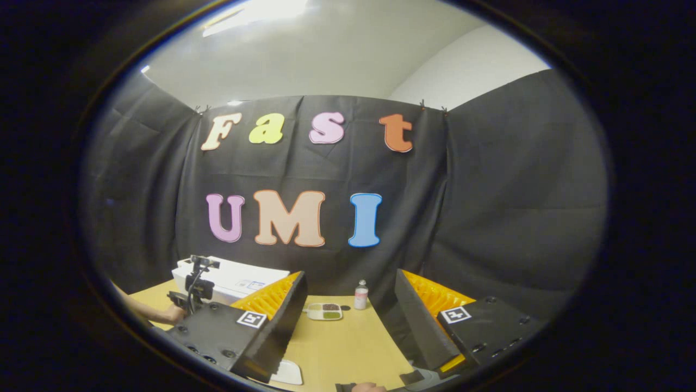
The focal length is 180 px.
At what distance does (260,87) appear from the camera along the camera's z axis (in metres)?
1.690

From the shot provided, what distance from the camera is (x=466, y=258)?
0.601 m

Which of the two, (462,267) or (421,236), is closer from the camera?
(462,267)

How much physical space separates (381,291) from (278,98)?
1454mm

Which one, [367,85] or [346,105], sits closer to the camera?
[346,105]

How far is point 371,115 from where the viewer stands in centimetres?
88.7

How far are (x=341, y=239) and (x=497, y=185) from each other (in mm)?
776

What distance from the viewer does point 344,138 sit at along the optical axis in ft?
2.834

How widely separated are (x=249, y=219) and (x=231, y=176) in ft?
0.966

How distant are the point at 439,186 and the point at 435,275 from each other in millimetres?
548

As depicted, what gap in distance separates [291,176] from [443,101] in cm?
123.6

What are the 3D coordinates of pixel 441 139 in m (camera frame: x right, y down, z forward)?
(0.547, -0.406, 0.873)

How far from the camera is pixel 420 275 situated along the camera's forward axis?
0.858 metres

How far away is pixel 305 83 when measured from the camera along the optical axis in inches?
70.77

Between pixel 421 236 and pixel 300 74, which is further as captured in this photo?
pixel 300 74

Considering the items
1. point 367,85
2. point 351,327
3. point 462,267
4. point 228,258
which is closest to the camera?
point 351,327

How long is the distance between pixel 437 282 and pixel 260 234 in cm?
95.6

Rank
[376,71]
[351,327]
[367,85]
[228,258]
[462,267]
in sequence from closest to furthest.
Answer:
1. [351,327]
2. [462,267]
3. [228,258]
4. [376,71]
5. [367,85]

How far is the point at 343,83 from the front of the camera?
5.921 feet

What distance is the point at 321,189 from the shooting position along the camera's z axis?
0.833 meters

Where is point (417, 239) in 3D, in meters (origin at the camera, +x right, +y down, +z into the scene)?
(0.368, 0.243, 0.867)

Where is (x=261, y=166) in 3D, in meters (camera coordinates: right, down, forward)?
(-0.459, -0.198, 0.822)

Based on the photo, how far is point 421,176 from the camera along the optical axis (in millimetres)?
858
